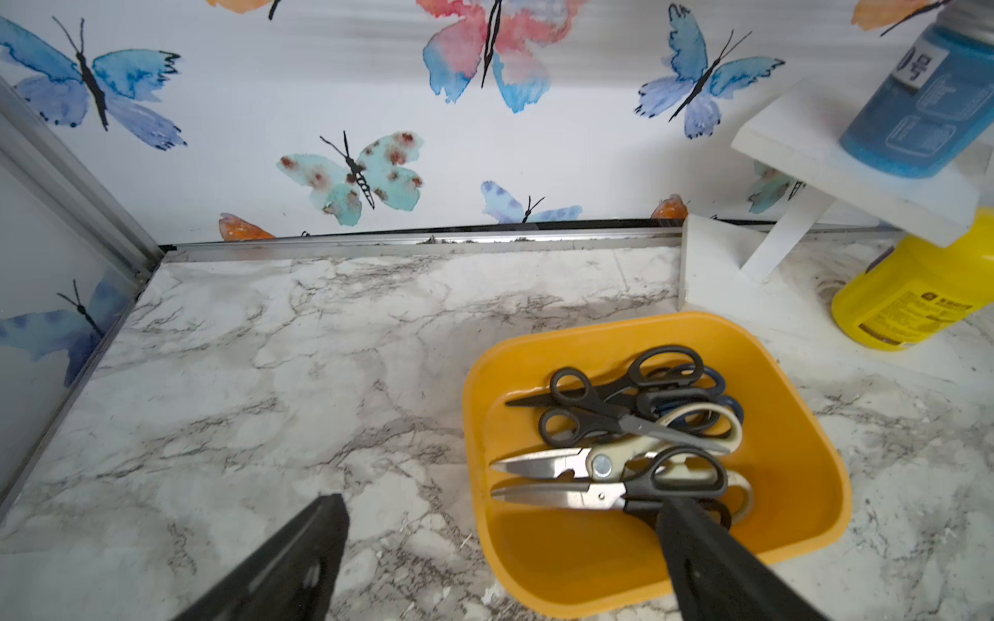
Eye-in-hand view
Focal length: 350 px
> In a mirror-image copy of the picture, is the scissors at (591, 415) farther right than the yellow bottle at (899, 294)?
yes
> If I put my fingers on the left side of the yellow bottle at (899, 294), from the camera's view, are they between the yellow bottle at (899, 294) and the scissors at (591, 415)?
yes
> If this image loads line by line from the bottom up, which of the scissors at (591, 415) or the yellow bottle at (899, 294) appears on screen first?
the scissors
